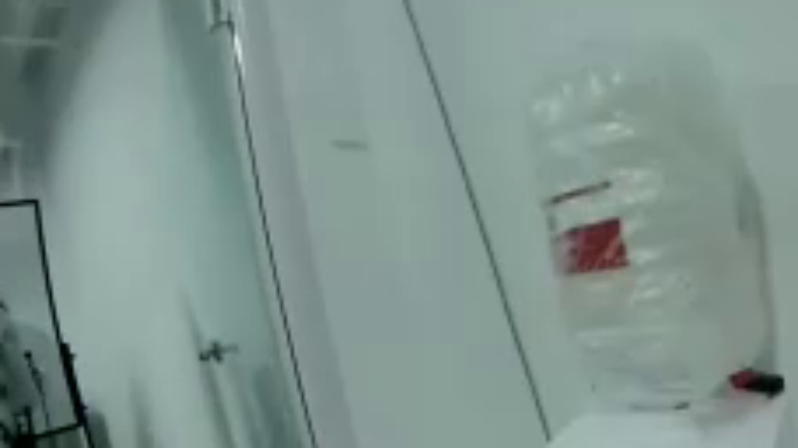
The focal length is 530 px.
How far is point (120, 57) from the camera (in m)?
2.093
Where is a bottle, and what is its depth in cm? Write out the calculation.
Pixel: (649, 239)
Edges: (620, 47), (688, 409)
Size in the image = sqrt((688 - 620)**2 + (409 - 47)**2) = 368 px
Real size ~ 43.7 cm
Distance from the camera = focal length * real size / size in the image = 530 * 43.7 / 368 = 62.9 cm
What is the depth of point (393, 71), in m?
1.086
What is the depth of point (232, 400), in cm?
167.9
